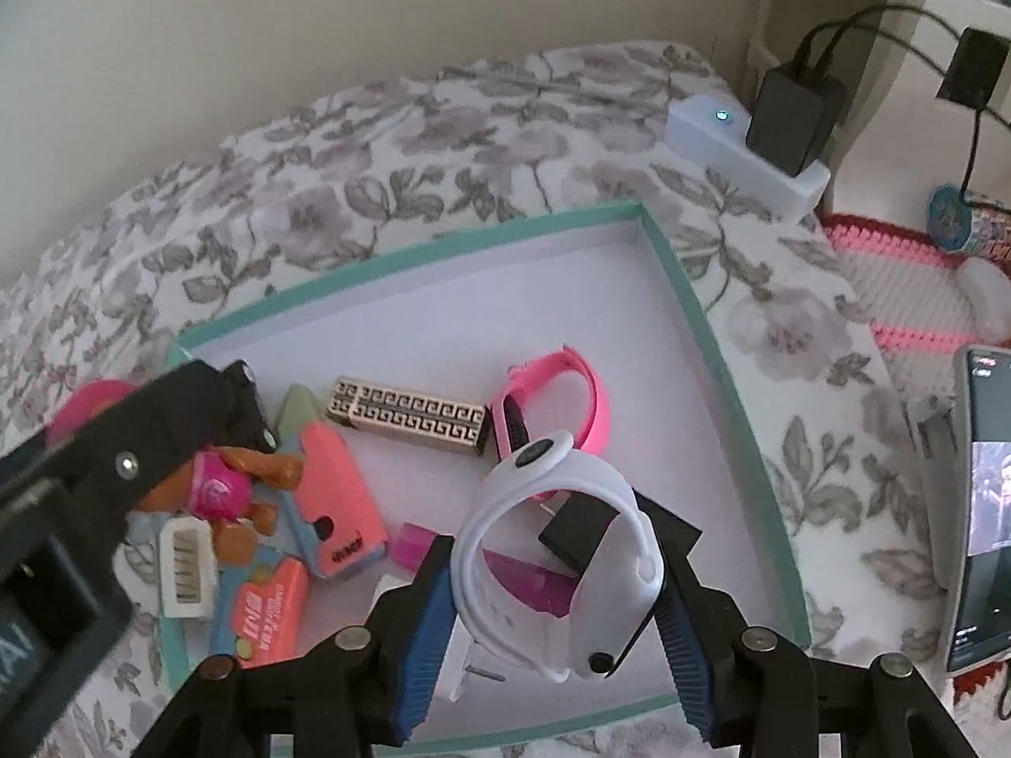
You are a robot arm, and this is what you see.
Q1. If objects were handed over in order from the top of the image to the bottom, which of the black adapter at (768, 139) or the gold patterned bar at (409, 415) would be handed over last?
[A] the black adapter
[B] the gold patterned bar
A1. B

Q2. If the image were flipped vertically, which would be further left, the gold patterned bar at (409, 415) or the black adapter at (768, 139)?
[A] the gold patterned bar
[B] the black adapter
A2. A

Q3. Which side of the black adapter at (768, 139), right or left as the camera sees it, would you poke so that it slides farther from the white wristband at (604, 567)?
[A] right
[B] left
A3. B

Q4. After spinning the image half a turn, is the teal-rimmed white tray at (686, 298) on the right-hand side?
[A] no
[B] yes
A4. A

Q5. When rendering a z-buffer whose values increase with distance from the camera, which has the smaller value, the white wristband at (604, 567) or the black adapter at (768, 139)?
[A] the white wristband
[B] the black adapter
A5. A

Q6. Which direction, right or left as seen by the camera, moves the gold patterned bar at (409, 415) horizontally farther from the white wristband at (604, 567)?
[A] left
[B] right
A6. A

